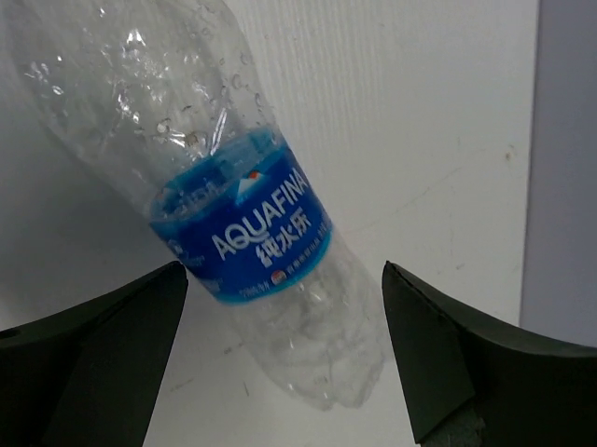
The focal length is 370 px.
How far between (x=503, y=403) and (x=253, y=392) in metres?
0.180

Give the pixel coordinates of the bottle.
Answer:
(308, 344)

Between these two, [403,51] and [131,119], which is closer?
[131,119]

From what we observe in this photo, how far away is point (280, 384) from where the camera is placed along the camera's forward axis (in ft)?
0.732

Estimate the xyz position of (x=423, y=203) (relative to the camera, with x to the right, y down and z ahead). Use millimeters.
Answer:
(77, -16, 226)

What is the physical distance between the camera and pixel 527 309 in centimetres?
30.5

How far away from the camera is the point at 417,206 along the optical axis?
0.224m

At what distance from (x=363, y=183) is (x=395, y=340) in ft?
0.321

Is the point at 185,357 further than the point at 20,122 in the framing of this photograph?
Yes

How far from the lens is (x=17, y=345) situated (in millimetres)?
64

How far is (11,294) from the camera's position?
0.482 ft

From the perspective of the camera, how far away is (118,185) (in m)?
0.151

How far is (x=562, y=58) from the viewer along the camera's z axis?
214 mm

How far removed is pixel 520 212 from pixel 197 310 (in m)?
0.238

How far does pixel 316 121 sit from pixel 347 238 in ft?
0.226

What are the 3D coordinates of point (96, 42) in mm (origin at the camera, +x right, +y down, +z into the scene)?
(-74, -69, 132)

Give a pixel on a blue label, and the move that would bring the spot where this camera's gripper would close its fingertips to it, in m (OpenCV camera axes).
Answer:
(243, 232), offset (-0.011, -0.015, -0.031)

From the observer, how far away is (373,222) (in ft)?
0.701

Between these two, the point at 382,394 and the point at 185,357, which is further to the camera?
the point at 382,394
